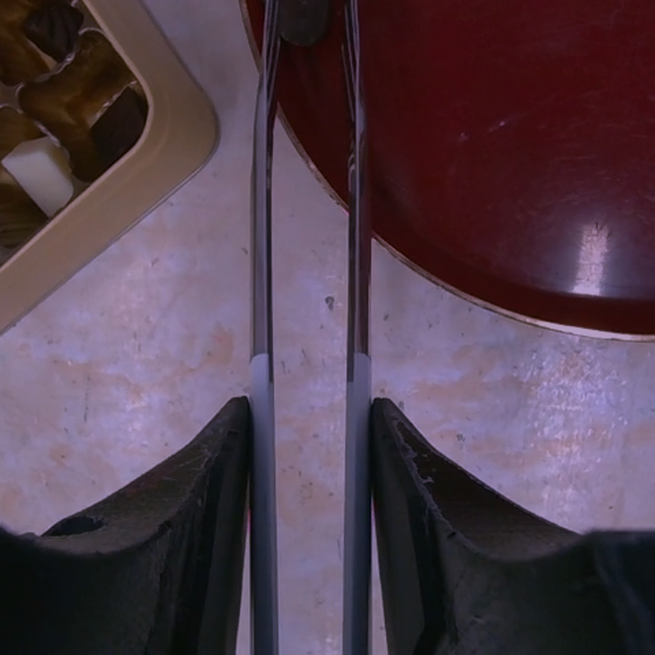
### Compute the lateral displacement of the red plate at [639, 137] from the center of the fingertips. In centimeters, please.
right: 12.1

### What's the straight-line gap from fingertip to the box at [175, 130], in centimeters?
12.9

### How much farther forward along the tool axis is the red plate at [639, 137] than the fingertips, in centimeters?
11.8

